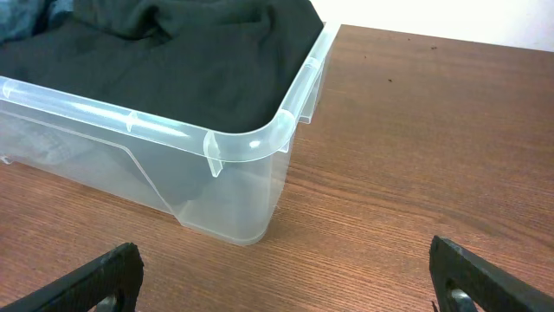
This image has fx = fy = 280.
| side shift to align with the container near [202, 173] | left: 43 millimeters |
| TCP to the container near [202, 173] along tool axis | 75 millimeters |
